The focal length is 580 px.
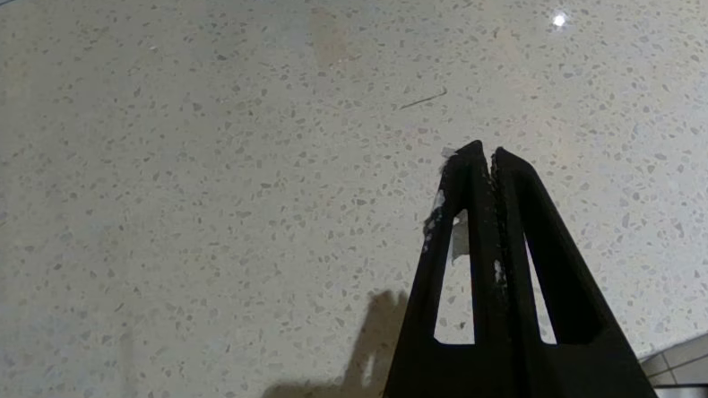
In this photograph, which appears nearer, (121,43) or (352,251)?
(352,251)

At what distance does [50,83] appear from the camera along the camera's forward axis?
33.2 cm

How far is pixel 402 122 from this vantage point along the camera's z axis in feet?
0.962

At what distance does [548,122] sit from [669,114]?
0.203 ft

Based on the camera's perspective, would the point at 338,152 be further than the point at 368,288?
Yes

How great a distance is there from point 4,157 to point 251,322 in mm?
159

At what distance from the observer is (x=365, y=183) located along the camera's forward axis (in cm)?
28.1

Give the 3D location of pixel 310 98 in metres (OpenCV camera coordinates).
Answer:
(-0.021, -0.052, 0.306)

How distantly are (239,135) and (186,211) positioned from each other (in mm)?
45

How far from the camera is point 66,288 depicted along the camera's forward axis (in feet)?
0.919

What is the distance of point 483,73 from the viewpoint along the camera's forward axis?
299 millimetres

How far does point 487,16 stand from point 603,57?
6.7cm

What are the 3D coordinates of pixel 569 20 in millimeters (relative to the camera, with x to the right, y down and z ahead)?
(118, -99, 306)

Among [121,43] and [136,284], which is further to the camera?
[121,43]

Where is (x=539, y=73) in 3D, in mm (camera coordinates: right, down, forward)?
(97, -66, 294)

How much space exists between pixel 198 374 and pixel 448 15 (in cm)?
21.9

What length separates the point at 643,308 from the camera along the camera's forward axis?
23.8 centimetres

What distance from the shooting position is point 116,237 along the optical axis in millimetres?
288

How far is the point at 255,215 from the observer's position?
0.282 m

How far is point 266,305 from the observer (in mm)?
263

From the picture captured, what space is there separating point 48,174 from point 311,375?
167 mm
